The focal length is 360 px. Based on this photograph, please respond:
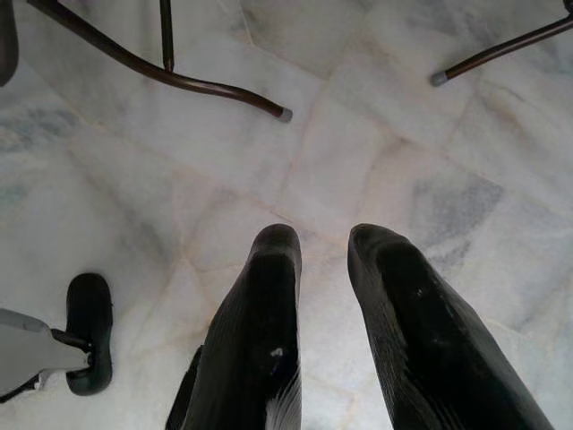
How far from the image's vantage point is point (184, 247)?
660 millimetres

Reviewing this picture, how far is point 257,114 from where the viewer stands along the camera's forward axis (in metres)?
0.718

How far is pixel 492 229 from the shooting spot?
715 millimetres

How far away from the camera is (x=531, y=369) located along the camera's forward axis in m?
0.672

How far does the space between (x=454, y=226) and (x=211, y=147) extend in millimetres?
496

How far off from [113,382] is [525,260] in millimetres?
792

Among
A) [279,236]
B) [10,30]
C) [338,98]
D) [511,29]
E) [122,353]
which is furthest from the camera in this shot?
[511,29]

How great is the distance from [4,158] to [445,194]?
2.766ft

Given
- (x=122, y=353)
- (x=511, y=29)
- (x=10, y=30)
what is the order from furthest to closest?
(x=511, y=29) > (x=122, y=353) > (x=10, y=30)

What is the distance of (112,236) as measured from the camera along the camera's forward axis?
65.8 cm

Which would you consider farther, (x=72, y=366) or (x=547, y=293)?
(x=547, y=293)

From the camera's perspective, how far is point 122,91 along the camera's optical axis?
710 millimetres

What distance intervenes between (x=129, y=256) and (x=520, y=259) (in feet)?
2.436

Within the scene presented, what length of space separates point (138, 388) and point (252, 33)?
2.349 ft

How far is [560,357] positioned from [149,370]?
2.452 ft

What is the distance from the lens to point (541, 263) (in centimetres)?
71.0

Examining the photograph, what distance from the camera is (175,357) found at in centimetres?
62.5

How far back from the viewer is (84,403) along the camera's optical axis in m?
0.607

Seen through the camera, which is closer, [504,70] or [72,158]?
[72,158]

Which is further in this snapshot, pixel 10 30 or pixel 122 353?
pixel 122 353

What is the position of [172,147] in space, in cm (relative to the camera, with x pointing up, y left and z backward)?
(12.9, 22.0, -69.4)

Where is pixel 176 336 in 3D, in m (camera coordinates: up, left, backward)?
(-0.211, 0.192, -0.631)

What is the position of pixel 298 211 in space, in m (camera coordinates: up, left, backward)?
(0.005, -0.021, -0.685)
